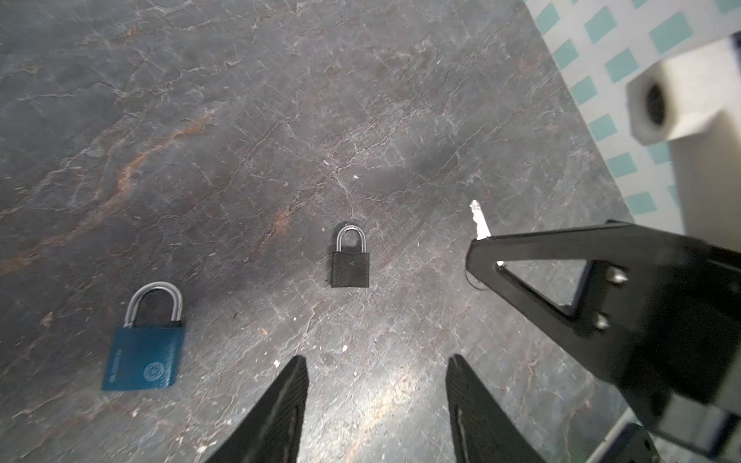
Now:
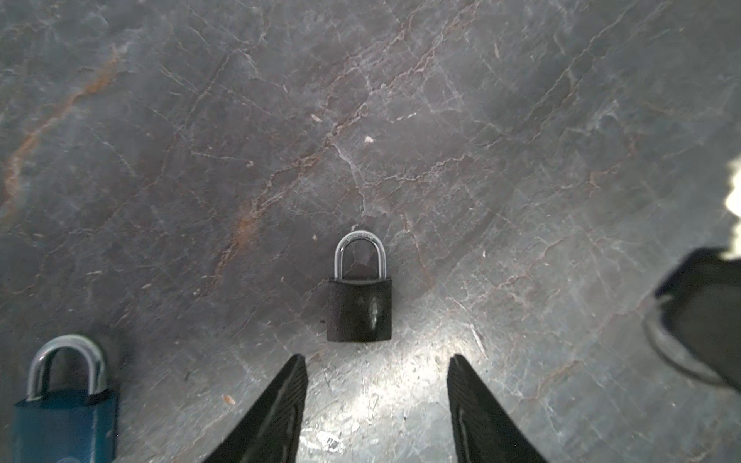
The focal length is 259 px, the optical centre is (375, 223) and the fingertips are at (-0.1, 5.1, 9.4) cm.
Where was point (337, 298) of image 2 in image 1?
[339, 261]
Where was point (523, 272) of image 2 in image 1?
[439, 255]
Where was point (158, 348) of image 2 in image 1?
[216, 296]
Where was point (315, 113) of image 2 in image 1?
[325, 160]
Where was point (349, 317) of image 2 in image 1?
[346, 272]
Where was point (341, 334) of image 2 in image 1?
[341, 282]
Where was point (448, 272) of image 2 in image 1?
[399, 254]
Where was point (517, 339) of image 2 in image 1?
[437, 293]
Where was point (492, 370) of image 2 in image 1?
[424, 311]
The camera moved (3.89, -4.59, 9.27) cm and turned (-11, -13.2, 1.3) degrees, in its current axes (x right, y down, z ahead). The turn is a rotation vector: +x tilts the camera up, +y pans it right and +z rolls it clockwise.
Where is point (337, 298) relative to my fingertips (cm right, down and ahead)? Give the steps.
In image 1: (339, 261)
Lens distortion: small
Corrected for the turn = (339, 261) rotated by (11, 13.2, -1.3) degrees = (399, 211)
Parallax in y = 211 - 298 = -87 px
Pixels from centre = 211 - 223 = -12 px
Depth = (focal length * move down - pixels from centre * move ahead) / parallax = (259 * (-4.59) - (-12) * 9.27) / (-87) = (-1188.81 - (-111.24)) / (-87) = -1077.57 / (-87) = 12.4 cm
Right of the camera: about -1.8 cm
Down from the camera: about 3.3 cm
From the fingertips = (right, down, depth) - fingertips = (-1.8, 3.3, 12.4) - (-0.1, 5.1, 9.4) = (-1.7, -1.8, 3.0) cm
Between the fingers? no
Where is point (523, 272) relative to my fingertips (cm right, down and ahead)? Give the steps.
In image 1: (439, 255)
Lens distortion: small
Corrected for the turn = (439, 255) rotated by (11, 13.2, -1.3) degrees = (507, 203)
Parallax in y = 203 - 272 = -69 px
Pixels from centre = 203 - 223 = -20 px
Depth = (focal length * move down - pixels from centre * move ahead) / parallax = (259 * (-4.59) - (-20) * 9.27) / (-69) = (-1188.81 - (-185.4)) / (-69) = -1003.41 / (-69) = 14.5 cm
Right of the camera: about 8.3 cm
Down from the camera: about 2.5 cm
From the fingertips = (right, down, depth) - fingertips = (8.3, 2.5, 14.5) - (-0.1, 5.1, 9.4) = (8.4, -2.6, 5.1) cm
Between the fingers? no
